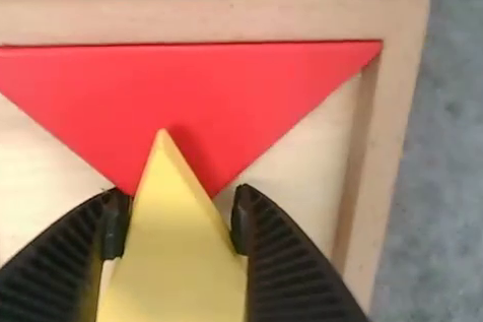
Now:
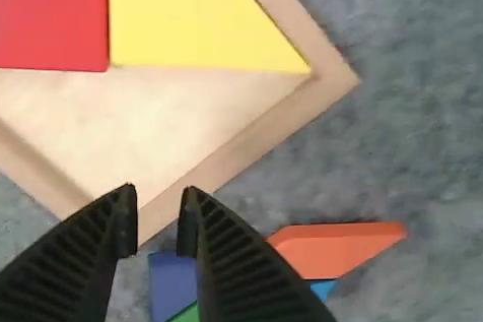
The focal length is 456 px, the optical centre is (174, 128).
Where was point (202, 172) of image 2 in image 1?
hidden
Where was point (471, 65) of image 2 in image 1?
[414, 215]
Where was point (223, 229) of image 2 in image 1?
on the gripper
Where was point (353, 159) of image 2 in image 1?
hidden
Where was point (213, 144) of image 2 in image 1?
hidden
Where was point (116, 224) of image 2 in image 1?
on the gripper
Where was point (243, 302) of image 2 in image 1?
on the gripper
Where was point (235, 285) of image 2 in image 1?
on the gripper
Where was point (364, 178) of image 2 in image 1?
out of view
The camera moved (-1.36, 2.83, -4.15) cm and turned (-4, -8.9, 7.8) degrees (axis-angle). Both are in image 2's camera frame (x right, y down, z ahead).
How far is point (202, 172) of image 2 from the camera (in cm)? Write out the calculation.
In image 1: hidden, so can't triangulate
Estimated depth: about 17.6 cm
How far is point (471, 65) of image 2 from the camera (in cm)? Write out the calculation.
In image 1: (414, 215)
Lens distortion: small
Without the rotation = (414, 215) rotated by (4, 8.9, -7.8) degrees = (519, 148)
Parallax in y = 148 - 65 = 83 px
Pixels from centre = 148 - 128 = 20 px
Depth = (focal length * move down - pixels from centre * move ahead) / parallax = (456 * 2.83 - 20 * (-4.15)) / 83 = (1290.48 - (-83)) / 83 = 1373.48 / 83 = 16.5 cm
